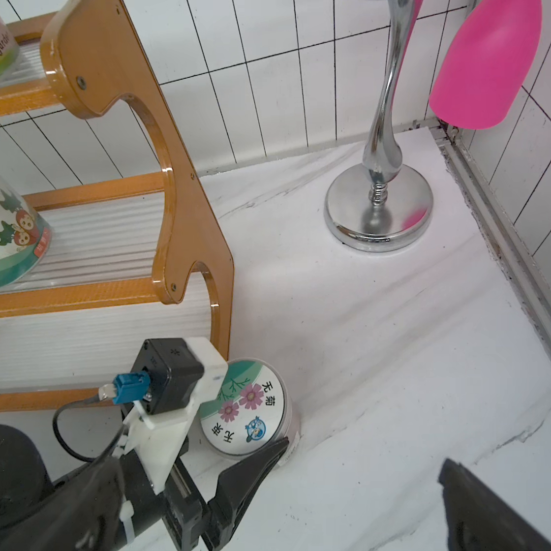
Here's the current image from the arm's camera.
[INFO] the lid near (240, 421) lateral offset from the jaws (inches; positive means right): -1.3
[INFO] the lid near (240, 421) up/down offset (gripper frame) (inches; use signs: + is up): -5.0
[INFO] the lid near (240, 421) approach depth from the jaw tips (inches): 5.7
